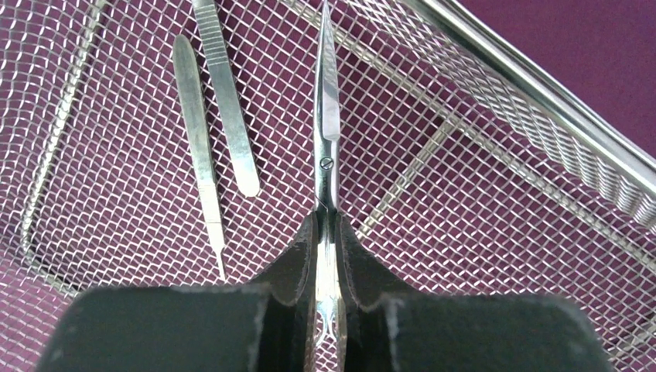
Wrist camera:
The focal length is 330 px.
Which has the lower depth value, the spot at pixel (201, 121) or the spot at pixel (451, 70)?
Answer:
The spot at pixel (451, 70) is closest.
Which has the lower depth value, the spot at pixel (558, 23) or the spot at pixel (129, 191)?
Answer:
The spot at pixel (558, 23) is closest.
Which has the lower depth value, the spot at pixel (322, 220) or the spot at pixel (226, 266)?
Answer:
The spot at pixel (322, 220) is closest.
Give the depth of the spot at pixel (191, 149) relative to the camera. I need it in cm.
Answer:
That's 15.8 cm.
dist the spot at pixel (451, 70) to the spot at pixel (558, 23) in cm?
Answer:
The distance is about 5.0 cm.
